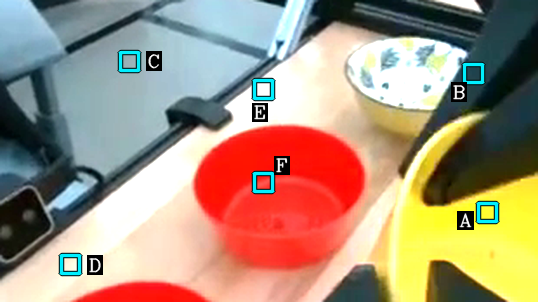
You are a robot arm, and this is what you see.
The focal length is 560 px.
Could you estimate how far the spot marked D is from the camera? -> About 40.7 centimetres
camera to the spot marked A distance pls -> About 15.7 centimetres
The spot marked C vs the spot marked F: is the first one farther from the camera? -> Yes
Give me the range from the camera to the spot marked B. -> About 14.0 centimetres
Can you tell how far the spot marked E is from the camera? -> About 58.1 centimetres
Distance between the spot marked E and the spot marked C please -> About 216.4 centimetres
